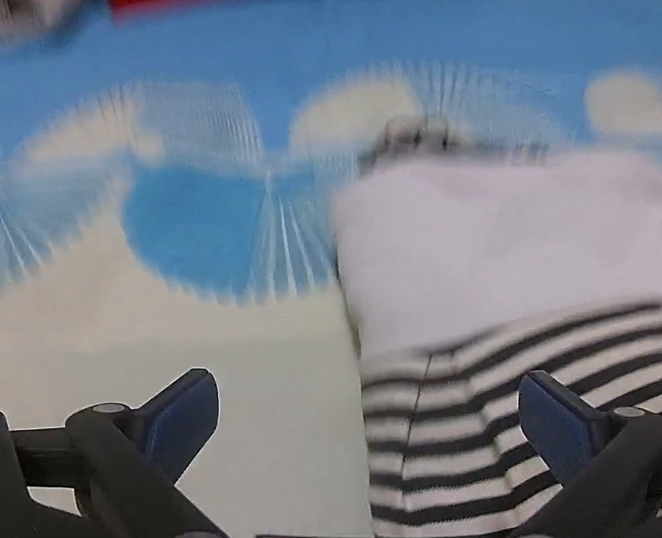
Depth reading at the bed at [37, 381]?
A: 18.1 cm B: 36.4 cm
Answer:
B: 36.4 cm
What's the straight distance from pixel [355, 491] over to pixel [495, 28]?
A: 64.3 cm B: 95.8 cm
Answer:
A: 64.3 cm
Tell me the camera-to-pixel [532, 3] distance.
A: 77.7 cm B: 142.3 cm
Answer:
A: 77.7 cm
